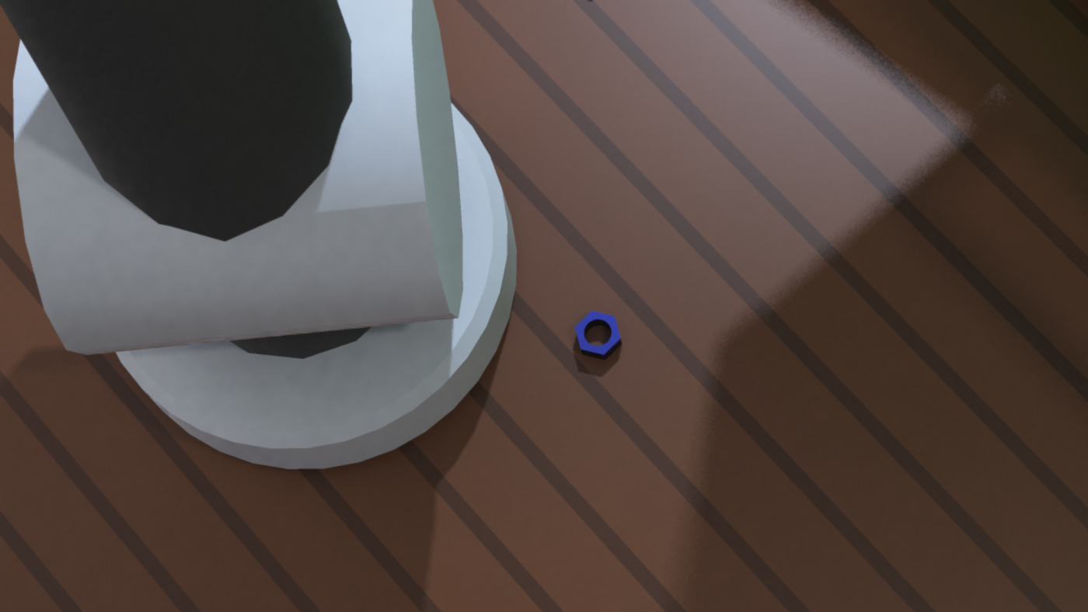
### The nut near 591,322 — depth?
A. 282.1 cm B. 527.0 cm C. 80.8 cm D. 151.0 cm
C

### The spot at pixel 413,359 — depth?
A. 248.4 cm B. 77.9 cm C. 43.6 cm D. 139.1 cm
B

### The spot at pixel 224,364 — depth?
A. 78.4 cm B. 36.9 cm
A

### The spot at pixel 467,434 — depth?
A. 43.9 cm B. 80.7 cm
B

### The spot at pixel 380,441 — depth?
A. 39.3 cm B. 79.0 cm C. 159.1 cm
B

### The spot at pixel 151,315 — depth?
A. 29.4 cm B. 45.5 cm C. 70.3 cm D. 108.6 cm
C

### What distance is the spot at pixel 160,398 from the camera at?
A. 78.5 cm B. 126.4 cm C. 203.3 cm D. 327.1 cm
A

### depth of the spot at pixel 774,423
A. 79.9 cm B. 45.5 cm
A

